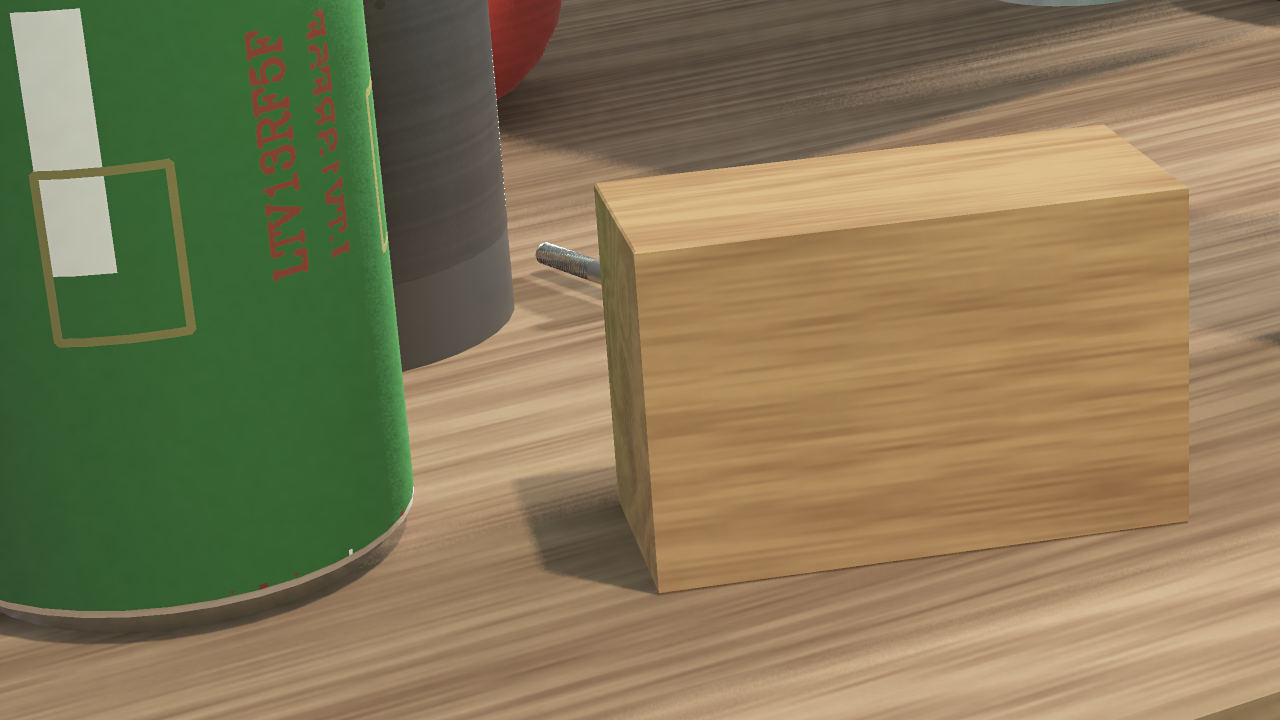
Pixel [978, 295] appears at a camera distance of 0.348 metres.
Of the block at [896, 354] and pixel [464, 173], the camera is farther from pixel [464, 173].
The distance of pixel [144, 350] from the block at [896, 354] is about 0.095 metres.
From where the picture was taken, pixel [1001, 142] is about 0.373 metres away.
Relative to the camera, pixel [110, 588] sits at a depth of 0.348 metres.
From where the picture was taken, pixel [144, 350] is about 0.338 metres away.
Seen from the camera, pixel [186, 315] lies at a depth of 0.338 metres.
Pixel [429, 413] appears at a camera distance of 0.423 metres.
